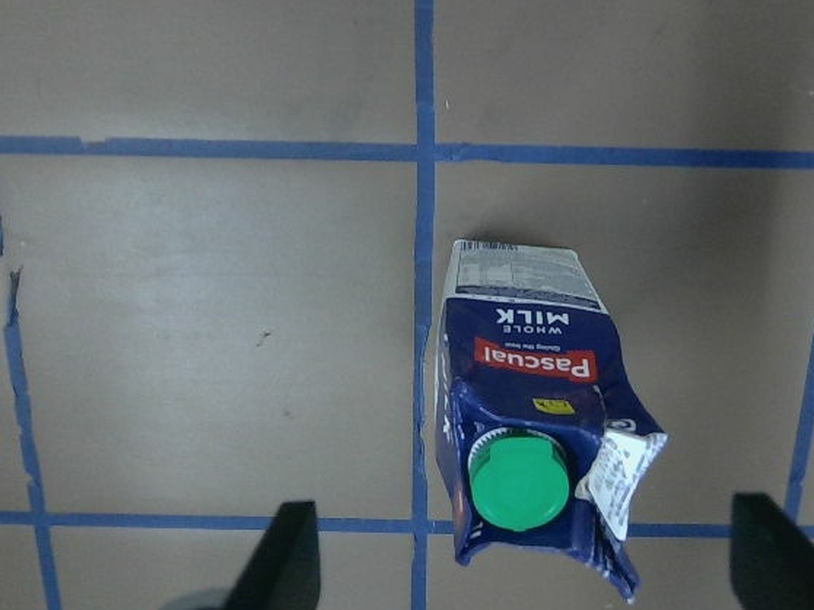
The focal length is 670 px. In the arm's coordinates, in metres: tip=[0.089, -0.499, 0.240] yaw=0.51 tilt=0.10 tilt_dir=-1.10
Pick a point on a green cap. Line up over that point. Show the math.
Green cap: pixel (520, 485)
Where the gripper would land: (510, 429)
Gap right in the picture ≈ 0.003 m
Gap up in the picture ≈ -0.019 m
Picture right, in the arm's axes = (cos(yaw), sin(yaw)) = (cos(0.51), sin(0.51)) = (0.873, 0.488)
Picture up, in the arm's axes = (-sin(yaw), cos(yaw)) = (-0.488, 0.873)
Move = gap right · picture right + gap up · picture up = 0.003 · (0.873, 0.488) + (-0.019) · (-0.488, 0.873) = (0.012, -0.015) m
Goal = tip + move = (0.089, -0.499) + (0.012, -0.015) = (0.101, -0.514) m
Distance to move = √(0.012² + (-0.015)²) = 0.019 m
Lined up already (within 0.02 m)? 0.019 < 0.02, so yes
